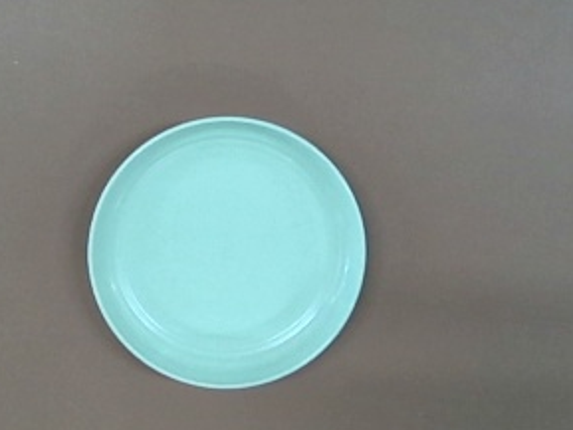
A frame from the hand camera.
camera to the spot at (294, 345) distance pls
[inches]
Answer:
22.6
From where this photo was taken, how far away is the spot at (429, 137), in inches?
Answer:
22.6
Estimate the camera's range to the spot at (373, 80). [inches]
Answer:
22.2
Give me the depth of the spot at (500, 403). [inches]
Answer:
24.1
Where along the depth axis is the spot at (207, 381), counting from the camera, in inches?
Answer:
22.2
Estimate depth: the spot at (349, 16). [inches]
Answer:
21.8
